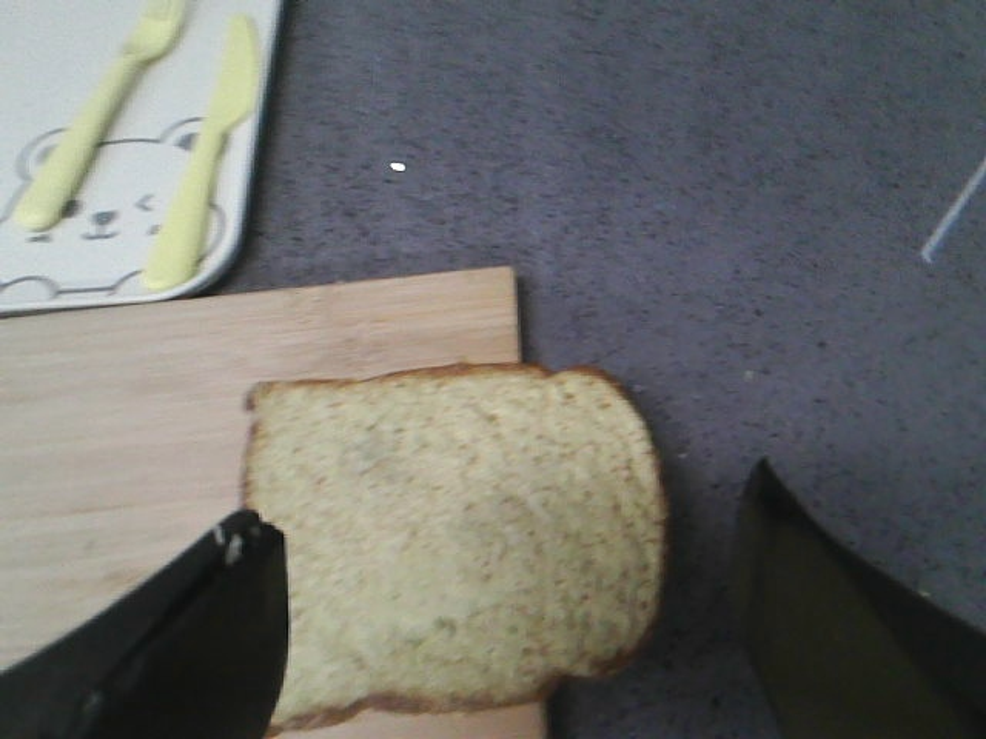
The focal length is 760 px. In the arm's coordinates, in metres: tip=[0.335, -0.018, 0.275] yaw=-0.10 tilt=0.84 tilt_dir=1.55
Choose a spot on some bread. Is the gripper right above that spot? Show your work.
Bread: at (470, 514)
Where the gripper would land: (548, 656)
Offset right in the image ≈ -0.025 m
Offset up in the image ≈ 0.046 m
Image right, in the arm's axes = (cos(yaw), sin(yaw)) = (cos(-0.10), sin(-0.10)) = (0.995, -0.100)
Image up, in the arm's axes = (-sin(yaw), cos(yaw)) = (0.100, 0.995)
Move = offset right · image right + offset up · image up = -0.025 · (0.995, -0.100) + 0.046 · (0.100, 0.995) = (-0.020, 0.048) m
Goal = tip + move = (0.335, -0.018) + (-0.020, 0.048) = (0.315, 0.030) m
Distance to move = √((-0.020)² + 0.048²) = 0.052 m
Lined up (within 0.02 m)? 0.052 ≥ 0.02, so no
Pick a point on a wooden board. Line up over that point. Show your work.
Wooden board: at (125, 416)
Where the gripper would land: (548, 656)
Offset right in the image ≈ -0.161 m
Offset up in the image ≈ 0.092 m
Image right, in the arm's axes = (cos(yaw), sin(yaw)) = (cos(-0.10), sin(-0.10)) = (0.995, -0.100)
Image up, in the arm's axes = (-sin(yaw), cos(yaw)) = (0.100, 0.995)
Move = offset right · image right + offset up · image up = -0.161 · (0.995, -0.100) + 0.092 · (0.100, 0.995) = (-0.151, 0.108) m
Goal = tip + move = (0.335, -0.018) + (-0.151, 0.108) = (0.184, 0.090) m
Distance to move = √((-0.151)² + 0.108²) = 0.186 m
Lined up already (within 0.02 m)? 0.186 ≥ 0.02, so no
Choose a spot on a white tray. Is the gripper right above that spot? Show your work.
White tray: at (59, 45)
Where the gripper would land: (548, 656)
Offset right in the image ≈ -0.253 m
Offset up in the image ≈ 0.319 m
Image right, in the arm's axes = (cos(yaw), sin(yaw)) = (cos(-0.10), sin(-0.10)) = (0.995, -0.100)
Image up, in the arm's axes = (-sin(yaw), cos(yaw)) = (0.100, 0.995)
Move = offset right · image right + offset up · image up = -0.253 · (0.995, -0.100) + 0.319 · (0.100, 0.995) = (-0.220, 0.343) m
Goal = tip + move = (0.335, -0.018) + (-0.220, 0.343) = (0.115, 0.325) m
Distance to move = √((-0.220)² + 0.343²) = 0.407 m
Lined up (within 0.02 m)? 0.407 ≥ 0.02, so no
